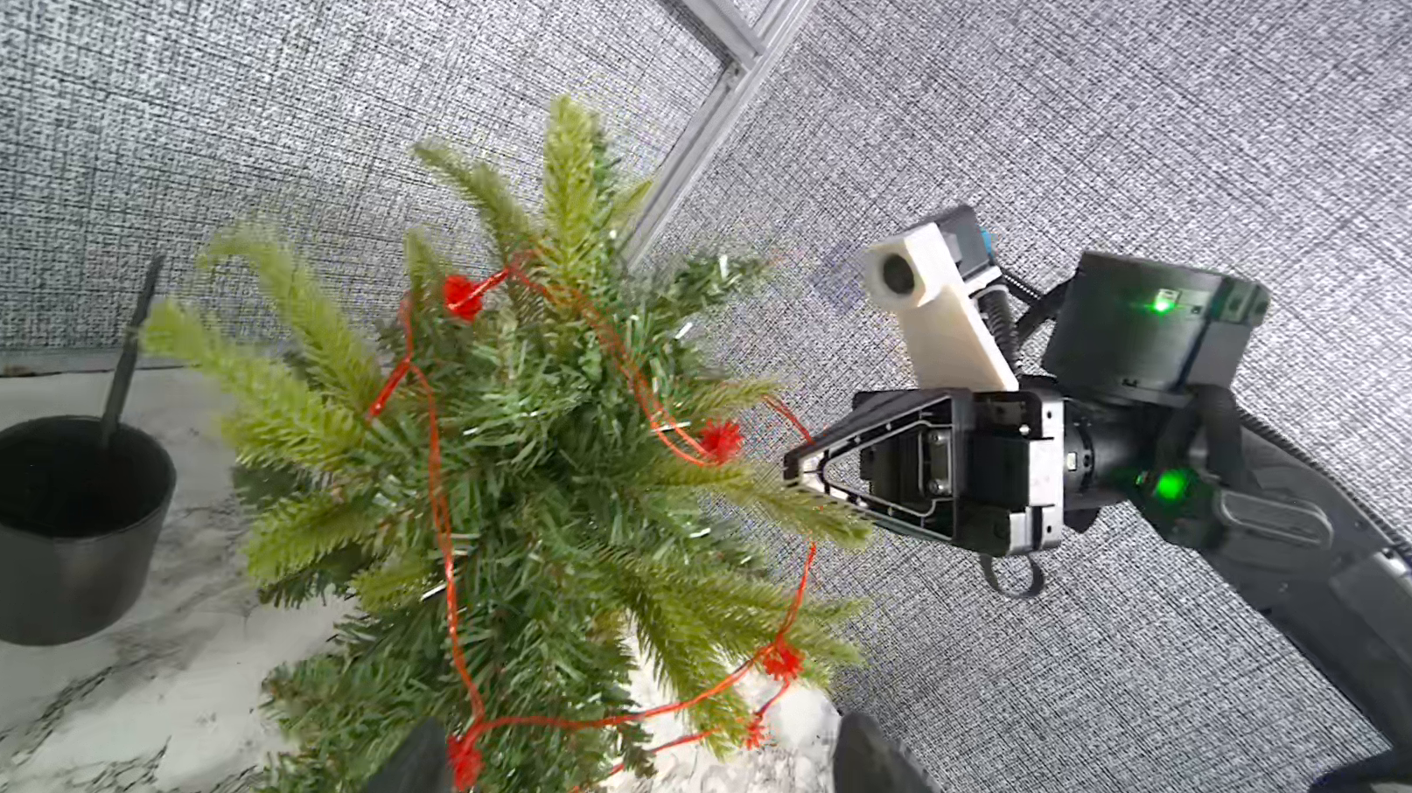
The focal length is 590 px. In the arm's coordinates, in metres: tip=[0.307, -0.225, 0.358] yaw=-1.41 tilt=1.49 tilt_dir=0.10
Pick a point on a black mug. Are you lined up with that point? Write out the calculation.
Black mug: at (56, 512)
Where the gripper would land if it went straight down: below the picture
Error right in the picture: about -0.196 m
Error up in the picture: about 0.203 m
Picture right, in the arm's axes = (cos(yaw), sin(yaw)) = (cos(-1.41), sin(-1.41)) = (0.160, -0.987)
Picture up, in the arm's axes = (-sin(yaw), cos(yaw)) = (0.987, 0.160)
Move = error right * picture right + error up * picture up = -0.196 * (0.160, -0.987) + 0.203 * (0.987, 0.160) = (0.169, 0.226) m
Goal = tip + move = (0.307, -0.225) + (0.169, 0.226) = (0.476, 0.001) m
Length of the move = sqrt(0.169^2 + 0.226^2) = 0.282 m
Lined up (within 0.02 m)? 0.282 >= 0.02, so no
